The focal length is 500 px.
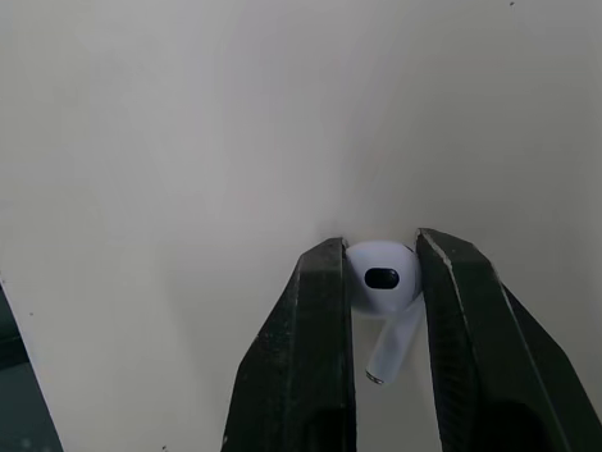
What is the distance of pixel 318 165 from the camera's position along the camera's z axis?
3.99 inches

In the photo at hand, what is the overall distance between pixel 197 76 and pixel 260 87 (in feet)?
0.041

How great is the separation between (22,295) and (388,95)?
0.088 meters

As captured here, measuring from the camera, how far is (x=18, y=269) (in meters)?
0.111

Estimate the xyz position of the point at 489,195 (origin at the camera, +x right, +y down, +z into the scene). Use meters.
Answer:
(0.039, -0.006, 0.100)

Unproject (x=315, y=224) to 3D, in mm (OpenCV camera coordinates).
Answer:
(3, 0, 104)

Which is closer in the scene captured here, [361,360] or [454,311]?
[454,311]

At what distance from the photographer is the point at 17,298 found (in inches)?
4.44

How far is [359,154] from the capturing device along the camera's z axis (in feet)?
0.329

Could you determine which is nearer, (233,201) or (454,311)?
(454,311)

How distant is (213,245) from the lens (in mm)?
106

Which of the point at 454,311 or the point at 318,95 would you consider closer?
the point at 454,311

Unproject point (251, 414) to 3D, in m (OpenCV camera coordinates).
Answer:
(-0.006, 0.023, 0.064)

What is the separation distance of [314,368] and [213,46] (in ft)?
0.214

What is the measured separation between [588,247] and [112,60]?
0.104 m

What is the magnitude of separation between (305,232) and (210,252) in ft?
0.066

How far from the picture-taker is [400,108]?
0.097 meters

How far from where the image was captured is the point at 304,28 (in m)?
0.096

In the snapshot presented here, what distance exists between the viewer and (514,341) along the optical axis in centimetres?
6.5

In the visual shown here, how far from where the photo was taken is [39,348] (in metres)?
0.115

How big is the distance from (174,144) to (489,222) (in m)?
0.066
